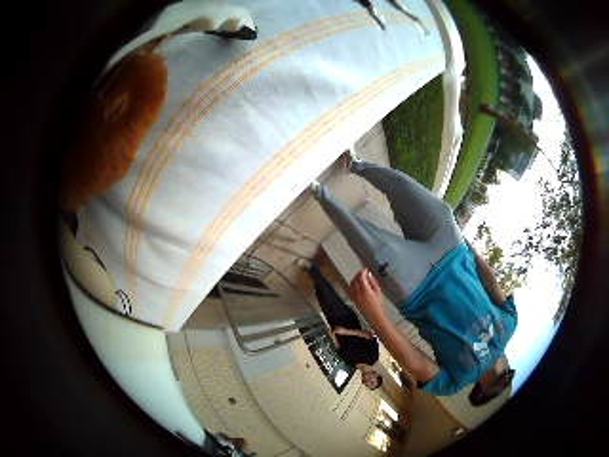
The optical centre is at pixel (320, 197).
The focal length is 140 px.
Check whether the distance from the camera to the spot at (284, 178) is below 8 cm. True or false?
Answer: False.
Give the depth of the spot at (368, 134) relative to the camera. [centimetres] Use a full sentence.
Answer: From the lens, the spot at (368, 134) is about 106.2 cm away.
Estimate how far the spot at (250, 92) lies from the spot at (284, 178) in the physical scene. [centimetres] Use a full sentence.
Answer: The estimated distance from the spot at (250, 92) to the spot at (284, 178) is 6.4 cm.
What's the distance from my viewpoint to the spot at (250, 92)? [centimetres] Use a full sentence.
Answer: In this image, the depth of the spot at (250, 92) is roughly 6.0 cm.
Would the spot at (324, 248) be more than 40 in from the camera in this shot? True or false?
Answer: True.
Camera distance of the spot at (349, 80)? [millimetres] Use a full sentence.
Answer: Relative to the camera, the spot at (349, 80) sits at a depth of 82 mm.
